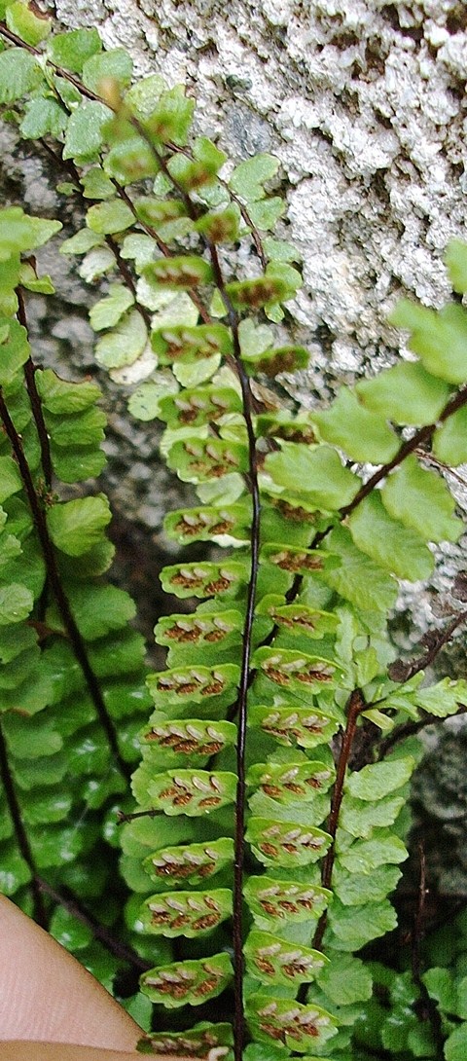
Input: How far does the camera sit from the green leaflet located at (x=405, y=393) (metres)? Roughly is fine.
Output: 0.10 m.
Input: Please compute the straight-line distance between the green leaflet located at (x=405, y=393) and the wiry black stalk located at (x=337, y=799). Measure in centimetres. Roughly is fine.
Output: 5 cm.
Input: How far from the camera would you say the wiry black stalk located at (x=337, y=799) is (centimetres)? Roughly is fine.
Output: 12 cm.
